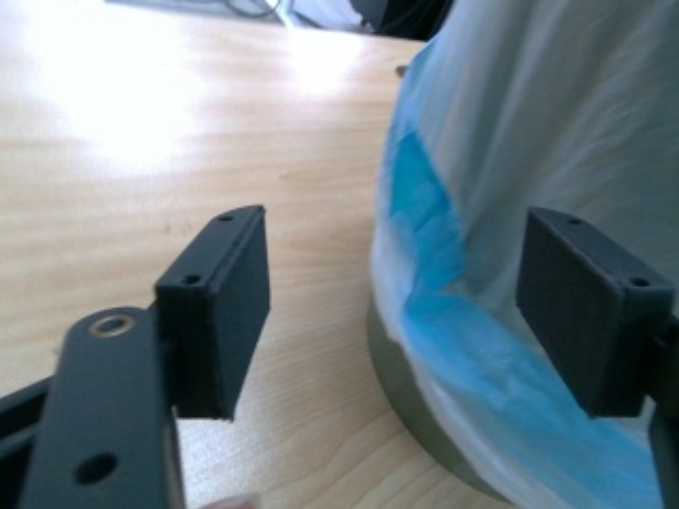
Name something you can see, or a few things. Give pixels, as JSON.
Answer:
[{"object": "bag", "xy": [607, 138]}]

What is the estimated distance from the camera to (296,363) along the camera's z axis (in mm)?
215

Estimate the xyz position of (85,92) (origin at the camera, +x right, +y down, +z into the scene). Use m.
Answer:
(-0.155, -0.100, 0.289)

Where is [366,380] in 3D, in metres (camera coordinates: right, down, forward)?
(0.013, 0.061, 0.221)

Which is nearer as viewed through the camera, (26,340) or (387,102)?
(26,340)

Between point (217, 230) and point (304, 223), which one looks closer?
point (217, 230)

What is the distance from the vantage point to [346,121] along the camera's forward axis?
375mm

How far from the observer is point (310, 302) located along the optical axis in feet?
0.790

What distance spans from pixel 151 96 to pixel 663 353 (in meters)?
0.319

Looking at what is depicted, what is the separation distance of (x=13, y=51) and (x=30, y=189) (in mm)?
123

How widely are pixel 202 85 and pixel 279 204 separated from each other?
123 mm

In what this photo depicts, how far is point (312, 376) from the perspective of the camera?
0.214m

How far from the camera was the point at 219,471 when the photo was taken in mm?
174

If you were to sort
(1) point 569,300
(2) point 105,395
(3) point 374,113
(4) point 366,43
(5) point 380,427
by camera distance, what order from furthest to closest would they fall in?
(4) point 366,43, (3) point 374,113, (5) point 380,427, (1) point 569,300, (2) point 105,395

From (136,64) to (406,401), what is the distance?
0.945 feet

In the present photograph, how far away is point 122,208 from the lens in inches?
9.43

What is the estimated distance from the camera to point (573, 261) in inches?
3.32

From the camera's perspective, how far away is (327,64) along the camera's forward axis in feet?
1.413
